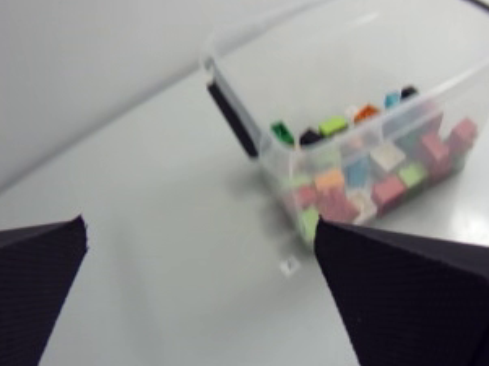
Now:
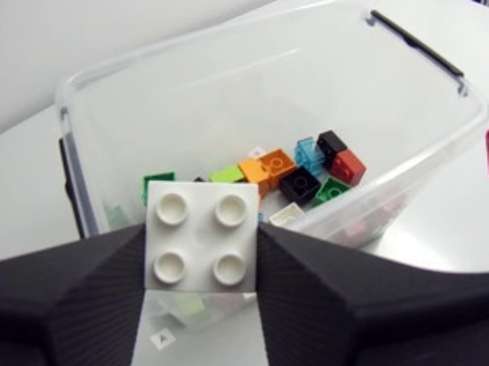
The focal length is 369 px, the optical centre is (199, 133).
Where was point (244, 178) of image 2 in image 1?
[346, 125]
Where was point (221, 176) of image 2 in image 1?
[329, 124]
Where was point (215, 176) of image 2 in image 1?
[324, 125]
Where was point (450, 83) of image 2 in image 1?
out of view
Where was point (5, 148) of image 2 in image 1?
[124, 130]
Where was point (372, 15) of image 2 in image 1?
out of view
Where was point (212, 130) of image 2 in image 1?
[316, 87]
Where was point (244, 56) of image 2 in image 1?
[337, 22]
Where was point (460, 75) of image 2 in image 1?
out of view
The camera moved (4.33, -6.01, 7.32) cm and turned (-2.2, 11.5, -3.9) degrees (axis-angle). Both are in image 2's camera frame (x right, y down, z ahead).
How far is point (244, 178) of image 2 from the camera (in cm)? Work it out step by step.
In image 1: (346, 125)
Lens distortion: too large to triangulate
Depth by eye ≈ 36.6 cm
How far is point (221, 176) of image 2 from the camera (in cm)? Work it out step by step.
In image 1: (329, 124)
Lens distortion: too large to triangulate
Depth by eye ≈ 36.6 cm
